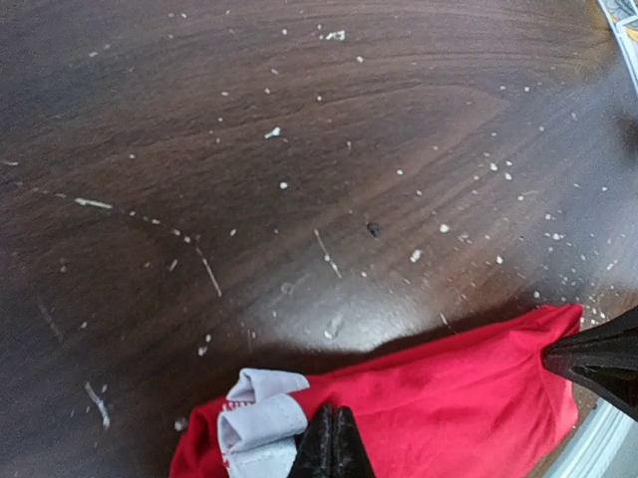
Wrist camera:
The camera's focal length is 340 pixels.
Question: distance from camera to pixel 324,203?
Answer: 11.2 centimetres

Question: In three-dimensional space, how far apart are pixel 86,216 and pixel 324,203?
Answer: 7.7 centimetres

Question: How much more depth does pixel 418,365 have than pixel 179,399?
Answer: 2.1 centimetres

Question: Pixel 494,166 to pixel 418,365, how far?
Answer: 10.1 centimetres

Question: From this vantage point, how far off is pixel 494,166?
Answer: 14.7 centimetres

